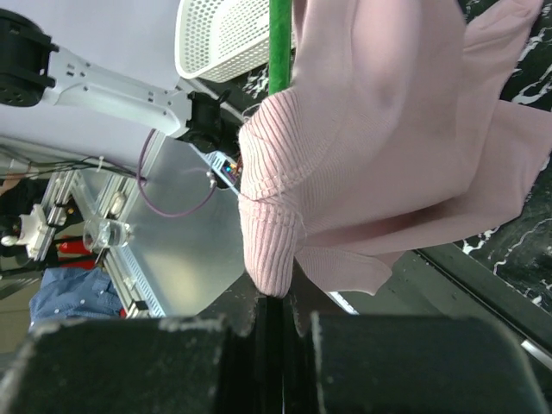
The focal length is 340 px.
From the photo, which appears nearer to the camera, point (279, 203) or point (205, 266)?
point (279, 203)

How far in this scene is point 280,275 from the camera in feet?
0.335

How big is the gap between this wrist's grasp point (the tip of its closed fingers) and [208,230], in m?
0.576

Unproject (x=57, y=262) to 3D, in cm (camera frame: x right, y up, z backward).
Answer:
(-98.3, -23.0, -148.0)

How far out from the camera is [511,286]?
1.232ft

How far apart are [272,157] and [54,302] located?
1.466 m

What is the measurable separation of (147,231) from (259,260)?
0.823m

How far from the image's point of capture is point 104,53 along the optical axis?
0.717m

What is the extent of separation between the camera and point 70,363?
0.031 metres

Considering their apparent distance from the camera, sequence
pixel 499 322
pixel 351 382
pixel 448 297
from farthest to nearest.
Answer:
pixel 448 297, pixel 499 322, pixel 351 382

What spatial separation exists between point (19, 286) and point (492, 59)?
2909 mm

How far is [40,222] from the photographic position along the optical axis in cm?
122.9

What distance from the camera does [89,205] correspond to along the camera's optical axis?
3.561 feet

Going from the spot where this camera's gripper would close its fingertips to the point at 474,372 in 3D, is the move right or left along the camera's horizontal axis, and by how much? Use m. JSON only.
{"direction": "right", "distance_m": 0.020}

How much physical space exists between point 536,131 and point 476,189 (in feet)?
0.306

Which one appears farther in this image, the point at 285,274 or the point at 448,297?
the point at 448,297

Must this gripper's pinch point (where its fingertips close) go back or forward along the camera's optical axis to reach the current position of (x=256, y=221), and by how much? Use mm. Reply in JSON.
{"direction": "back", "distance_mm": 55}

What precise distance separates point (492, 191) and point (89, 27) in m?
0.773

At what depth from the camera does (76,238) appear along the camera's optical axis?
5.813ft

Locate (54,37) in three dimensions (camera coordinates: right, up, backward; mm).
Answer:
(-437, 337, -649)

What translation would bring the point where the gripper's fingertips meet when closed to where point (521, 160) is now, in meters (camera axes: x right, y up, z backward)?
(0.268, 0.074, -0.218)

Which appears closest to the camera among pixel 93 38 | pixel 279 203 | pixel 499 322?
pixel 279 203

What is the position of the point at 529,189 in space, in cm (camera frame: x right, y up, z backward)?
(27.8, 2.4, -37.1)

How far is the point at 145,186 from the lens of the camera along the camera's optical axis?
34.92 inches

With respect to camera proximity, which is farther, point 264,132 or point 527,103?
point 527,103

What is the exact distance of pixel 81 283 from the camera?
1.315 m

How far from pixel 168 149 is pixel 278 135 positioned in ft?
2.641
